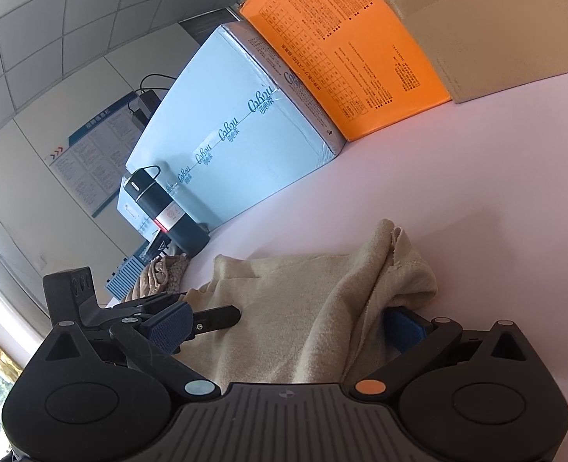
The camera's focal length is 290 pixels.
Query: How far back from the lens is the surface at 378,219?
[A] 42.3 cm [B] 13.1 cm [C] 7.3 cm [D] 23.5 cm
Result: [D] 23.5 cm
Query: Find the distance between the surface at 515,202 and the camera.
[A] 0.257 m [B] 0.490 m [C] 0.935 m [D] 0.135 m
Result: [D] 0.135 m
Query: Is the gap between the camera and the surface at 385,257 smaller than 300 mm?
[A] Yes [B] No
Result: [A] Yes
